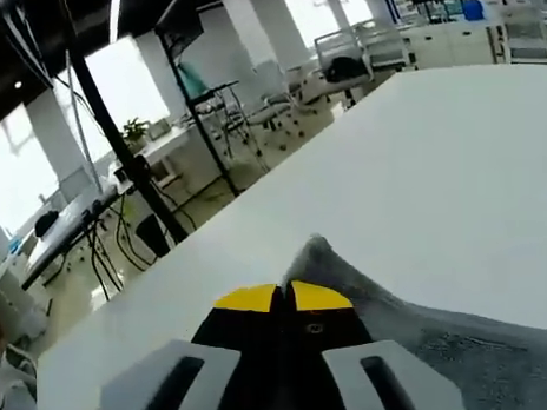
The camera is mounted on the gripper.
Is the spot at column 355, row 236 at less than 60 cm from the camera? Yes
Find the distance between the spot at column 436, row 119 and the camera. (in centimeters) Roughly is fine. 34 cm
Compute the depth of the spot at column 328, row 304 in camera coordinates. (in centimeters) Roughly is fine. 10 cm
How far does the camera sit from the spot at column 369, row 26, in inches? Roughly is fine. 75 in
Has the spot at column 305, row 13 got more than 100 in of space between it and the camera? Yes
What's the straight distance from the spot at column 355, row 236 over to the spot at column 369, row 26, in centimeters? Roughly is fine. 262 cm
